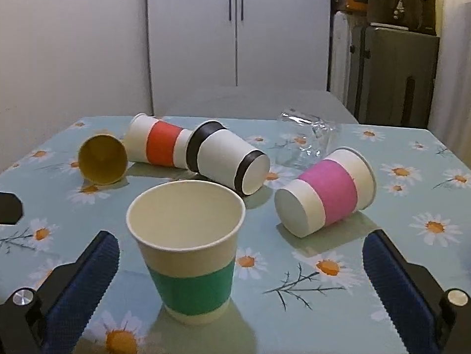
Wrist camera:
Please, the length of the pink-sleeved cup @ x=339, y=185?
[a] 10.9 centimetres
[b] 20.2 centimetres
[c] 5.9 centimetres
[a] 10.9 centimetres
